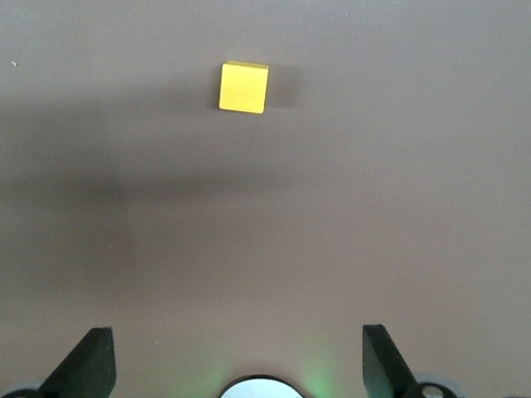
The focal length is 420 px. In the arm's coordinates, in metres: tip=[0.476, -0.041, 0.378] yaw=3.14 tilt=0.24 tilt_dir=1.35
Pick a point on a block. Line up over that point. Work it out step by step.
Block: at (243, 84)
Going straight down, the gripper lands at: (270, 121)
Error right in the picture ~ -0.028 m
Error up in the picture ~ 0.051 m
Picture right, in the arm's axes = (cos(yaw), sin(yaw)) = (cos(3.14), sin(3.14)) = (-1.000, 0.002)
Picture up, in the arm's axes = (-sin(yaw), cos(yaw)) = (-0.002, -1.000)
Move = error right * picture right + error up * picture up = -0.028 * (-1.000, 0.002) + 0.051 * (-0.002, -1.000) = (0.028, -0.051) m
Goal = tip + move = (0.476, -0.041) + (0.028, -0.051) = (0.504, -0.092) m
Length of the move = sqrt(0.028**2 + (-0.051)**2) = 0.058 m
Lined up to begin with (within 0.02 m)? 0.058 >= 0.02, so no
